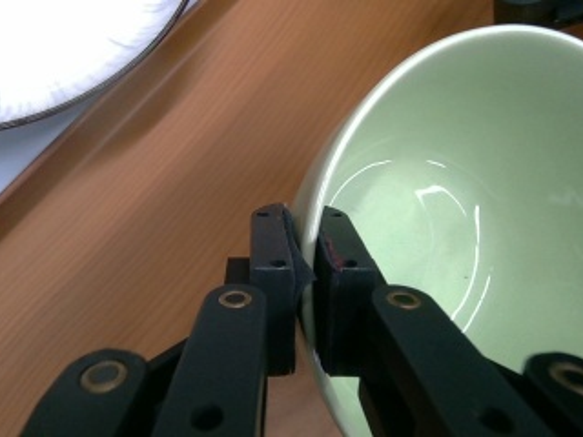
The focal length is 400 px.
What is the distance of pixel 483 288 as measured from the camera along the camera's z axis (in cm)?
18.0

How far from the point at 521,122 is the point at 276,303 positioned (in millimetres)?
124

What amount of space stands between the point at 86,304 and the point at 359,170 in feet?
0.391

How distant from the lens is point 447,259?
0.587 feet

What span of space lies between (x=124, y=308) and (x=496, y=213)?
0.158 meters

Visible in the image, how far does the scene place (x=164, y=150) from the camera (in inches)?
6.15

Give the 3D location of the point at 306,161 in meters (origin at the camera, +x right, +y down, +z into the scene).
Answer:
(0.006, -0.025, 0.176)

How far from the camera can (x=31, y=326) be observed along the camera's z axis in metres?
0.133

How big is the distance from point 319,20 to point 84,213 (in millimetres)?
138

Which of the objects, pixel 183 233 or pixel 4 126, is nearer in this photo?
pixel 4 126

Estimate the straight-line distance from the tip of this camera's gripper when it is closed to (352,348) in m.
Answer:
0.040

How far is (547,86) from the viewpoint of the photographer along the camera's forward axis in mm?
127

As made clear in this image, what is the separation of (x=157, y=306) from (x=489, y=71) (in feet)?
0.449

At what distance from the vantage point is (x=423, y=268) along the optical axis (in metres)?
0.177

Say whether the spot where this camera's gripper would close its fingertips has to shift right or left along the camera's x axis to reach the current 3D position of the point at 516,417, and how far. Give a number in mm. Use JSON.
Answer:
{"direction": "right", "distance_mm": 26}

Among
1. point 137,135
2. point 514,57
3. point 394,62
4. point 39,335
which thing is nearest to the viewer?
point 514,57

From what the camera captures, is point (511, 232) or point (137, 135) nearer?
point (137, 135)

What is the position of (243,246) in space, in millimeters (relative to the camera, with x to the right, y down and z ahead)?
(-20, 12, 161)

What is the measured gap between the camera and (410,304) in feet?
0.237

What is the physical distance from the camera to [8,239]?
0.134m

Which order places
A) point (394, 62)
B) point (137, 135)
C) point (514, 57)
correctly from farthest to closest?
point (394, 62) → point (137, 135) → point (514, 57)

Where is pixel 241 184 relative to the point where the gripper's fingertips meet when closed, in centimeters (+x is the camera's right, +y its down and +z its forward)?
(-2.1, -2.1, 5.2)

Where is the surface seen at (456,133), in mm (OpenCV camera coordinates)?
(66, -34, 165)

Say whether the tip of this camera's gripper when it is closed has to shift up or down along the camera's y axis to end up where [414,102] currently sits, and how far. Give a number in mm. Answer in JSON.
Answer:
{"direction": "up", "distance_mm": 46}

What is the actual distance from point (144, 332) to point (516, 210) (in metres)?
0.159

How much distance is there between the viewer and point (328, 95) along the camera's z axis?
0.605 feet
